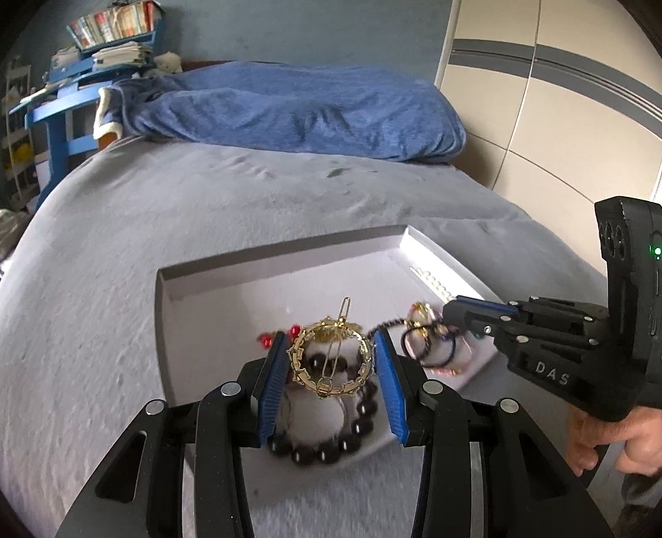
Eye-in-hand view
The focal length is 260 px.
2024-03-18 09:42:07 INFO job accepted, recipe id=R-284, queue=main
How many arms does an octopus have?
Eight arms.

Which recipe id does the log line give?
The recipe id is R-284.

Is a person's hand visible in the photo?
Yes, at the right edge.

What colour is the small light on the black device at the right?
The small light is green.

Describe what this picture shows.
A black gripper holds a round gold-coloured piece of jewellery above a shallow box of beaded bracelets on a bed, with another gripper and part of a hand at the right.

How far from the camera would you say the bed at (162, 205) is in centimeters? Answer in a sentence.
Measured from the camera, the bed at (162, 205) is 34.7 centimetres away.

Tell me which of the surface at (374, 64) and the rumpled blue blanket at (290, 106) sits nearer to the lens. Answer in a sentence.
Checking the surface at (374, 64) against the rumpled blue blanket at (290, 106), the one with less depth is the rumpled blue blanket at (290, 106).

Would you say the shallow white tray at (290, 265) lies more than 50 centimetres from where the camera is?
no

